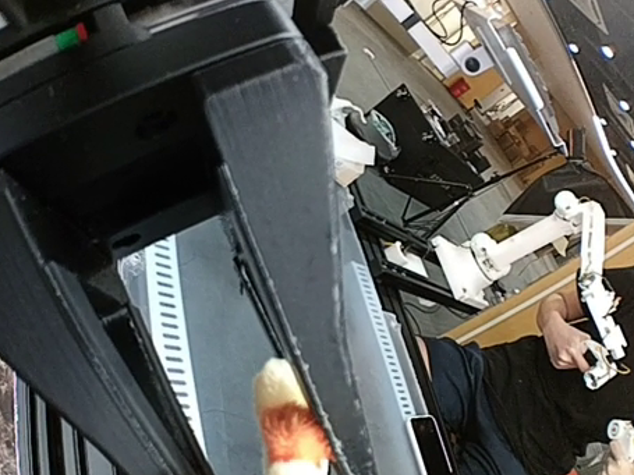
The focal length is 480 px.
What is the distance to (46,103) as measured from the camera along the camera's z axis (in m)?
0.059

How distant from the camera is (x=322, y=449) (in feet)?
0.239

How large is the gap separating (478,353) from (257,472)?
0.690m

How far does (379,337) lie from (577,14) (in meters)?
5.178

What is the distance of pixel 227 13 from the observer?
0.071m

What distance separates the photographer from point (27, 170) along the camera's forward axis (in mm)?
62

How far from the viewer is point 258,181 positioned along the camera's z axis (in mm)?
68

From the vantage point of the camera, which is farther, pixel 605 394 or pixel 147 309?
pixel 605 394

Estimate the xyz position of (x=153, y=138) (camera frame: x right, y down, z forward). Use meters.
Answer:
(-0.028, -0.017, 0.078)

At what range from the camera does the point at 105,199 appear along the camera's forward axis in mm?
94

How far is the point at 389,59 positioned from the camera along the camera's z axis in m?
4.449

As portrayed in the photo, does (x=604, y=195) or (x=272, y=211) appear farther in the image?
(x=604, y=195)

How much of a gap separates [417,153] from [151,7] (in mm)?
3437

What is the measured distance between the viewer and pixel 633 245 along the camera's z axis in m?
1.961

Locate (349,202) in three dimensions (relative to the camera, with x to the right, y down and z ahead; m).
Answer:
(0.057, -0.062, 0.848)

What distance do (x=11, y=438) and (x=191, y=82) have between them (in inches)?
11.97

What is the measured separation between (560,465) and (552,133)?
703 millimetres

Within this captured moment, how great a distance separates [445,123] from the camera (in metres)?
3.823

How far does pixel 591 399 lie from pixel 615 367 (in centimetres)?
8.2

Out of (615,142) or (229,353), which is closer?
(229,353)

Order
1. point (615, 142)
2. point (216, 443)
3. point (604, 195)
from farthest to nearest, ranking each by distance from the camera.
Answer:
point (615, 142)
point (604, 195)
point (216, 443)

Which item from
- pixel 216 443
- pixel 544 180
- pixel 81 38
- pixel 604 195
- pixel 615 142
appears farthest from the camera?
pixel 615 142

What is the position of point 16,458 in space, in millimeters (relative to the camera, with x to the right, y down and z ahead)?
(-197, 145, 248)
